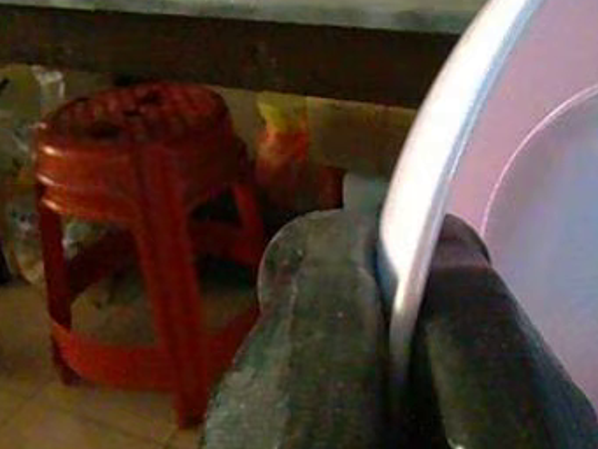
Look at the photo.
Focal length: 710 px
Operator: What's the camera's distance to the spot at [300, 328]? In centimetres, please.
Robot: 7 cm
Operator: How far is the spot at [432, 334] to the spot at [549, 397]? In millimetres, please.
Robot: 12 mm
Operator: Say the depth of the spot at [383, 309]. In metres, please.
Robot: 0.07 m
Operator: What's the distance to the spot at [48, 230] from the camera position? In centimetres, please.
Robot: 107 cm
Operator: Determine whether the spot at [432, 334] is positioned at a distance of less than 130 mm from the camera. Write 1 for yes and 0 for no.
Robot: 1
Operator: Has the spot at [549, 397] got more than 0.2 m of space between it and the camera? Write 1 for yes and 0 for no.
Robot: 0
